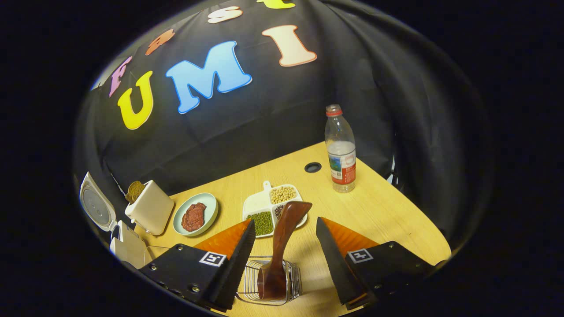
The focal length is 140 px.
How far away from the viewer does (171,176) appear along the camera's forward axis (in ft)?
1.858

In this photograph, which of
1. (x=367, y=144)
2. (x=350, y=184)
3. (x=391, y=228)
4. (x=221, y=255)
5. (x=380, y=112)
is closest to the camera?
(x=221, y=255)

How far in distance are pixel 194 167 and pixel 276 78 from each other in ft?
1.862

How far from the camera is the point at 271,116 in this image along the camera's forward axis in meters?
0.528

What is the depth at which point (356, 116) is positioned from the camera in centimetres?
50.7

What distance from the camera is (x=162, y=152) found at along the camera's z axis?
0.501m

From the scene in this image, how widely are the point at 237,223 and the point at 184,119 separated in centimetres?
49.8

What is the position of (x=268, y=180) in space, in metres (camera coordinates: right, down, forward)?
(-0.044, 0.072, 0.448)

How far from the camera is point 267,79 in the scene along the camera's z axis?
457 millimetres

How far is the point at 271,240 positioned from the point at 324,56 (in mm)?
735

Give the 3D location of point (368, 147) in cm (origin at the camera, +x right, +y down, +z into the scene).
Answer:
(38.2, -6.7, 54.6)

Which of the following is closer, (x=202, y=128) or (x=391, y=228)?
(x=391, y=228)

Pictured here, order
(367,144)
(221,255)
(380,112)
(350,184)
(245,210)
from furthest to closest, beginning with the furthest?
(367,144)
(380,112)
(245,210)
(350,184)
(221,255)

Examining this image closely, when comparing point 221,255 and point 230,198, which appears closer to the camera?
point 221,255

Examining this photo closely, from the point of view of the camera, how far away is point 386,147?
51.1 centimetres

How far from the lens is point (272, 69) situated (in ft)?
1.436

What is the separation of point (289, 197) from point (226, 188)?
0.860ft

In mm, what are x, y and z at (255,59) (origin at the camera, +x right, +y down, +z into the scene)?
(-105, -445, 407)

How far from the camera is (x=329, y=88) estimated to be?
0.496m

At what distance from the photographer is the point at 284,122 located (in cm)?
54.7

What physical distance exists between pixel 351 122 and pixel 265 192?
46.8 cm

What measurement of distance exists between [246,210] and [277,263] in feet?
0.762

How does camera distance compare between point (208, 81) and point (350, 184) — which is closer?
point (350, 184)
